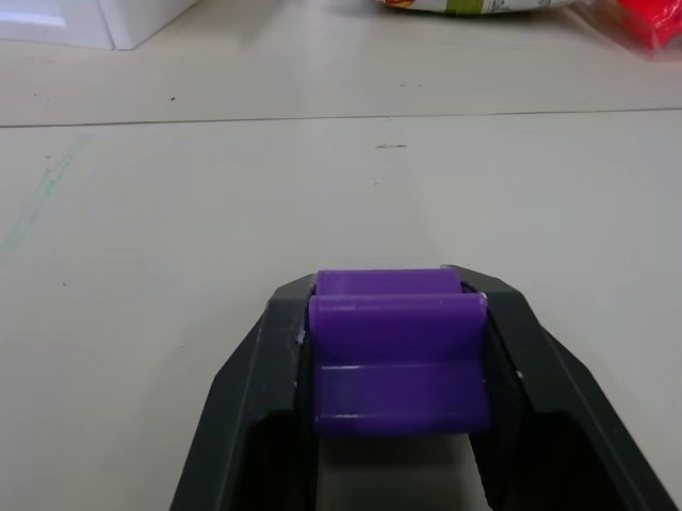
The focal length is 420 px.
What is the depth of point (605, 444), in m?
0.056
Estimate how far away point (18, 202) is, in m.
0.146
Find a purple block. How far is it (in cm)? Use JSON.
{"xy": [396, 334], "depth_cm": 7.2}
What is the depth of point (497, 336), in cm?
6.7
